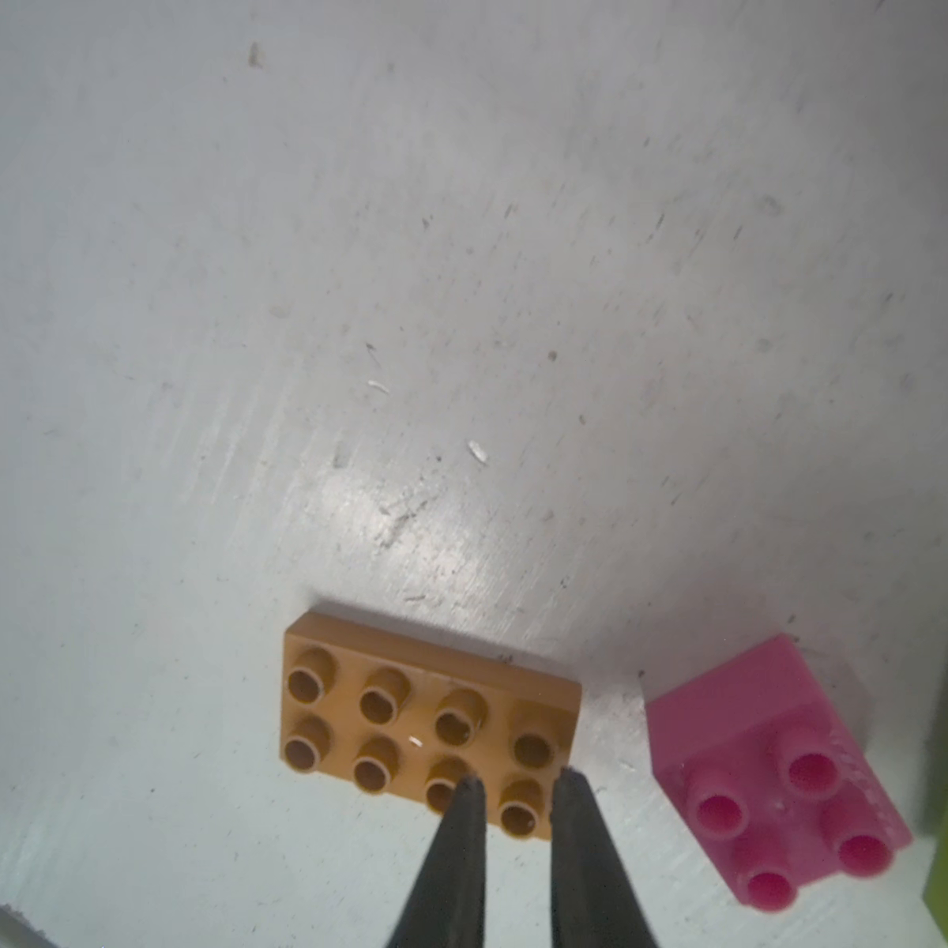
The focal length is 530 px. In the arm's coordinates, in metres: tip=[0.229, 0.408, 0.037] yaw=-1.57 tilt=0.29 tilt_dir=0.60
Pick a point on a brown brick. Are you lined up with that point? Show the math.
Brown brick: at (426, 721)
Spot straight below the gripper: (501, 738)
Error right in the picture ≈ -0.016 m
Error up in the picture ≈ 0.001 m
Picture right, in the arm's axes = (cos(yaw), sin(yaw)) = (cos(-1.57), sin(-1.57)) = (0.001, -1.000)
Picture up, in the arm's axes = (-sin(yaw), cos(yaw)) = (1.000, 0.001)
Move = error right × picture right + error up × picture up = -0.016 × (0.001, -1.000) + 0.001 × (1.000, 0.001) = (0.001, 0.016) m
New position = tip + move = (0.229, 0.408) + (0.001, 0.016) = (0.230, 0.424) m
Distance to move = √(0.001² + 0.016²) = 0.016 m
Lined up (within 0.02 m)? 0.016 < 0.02, so yes
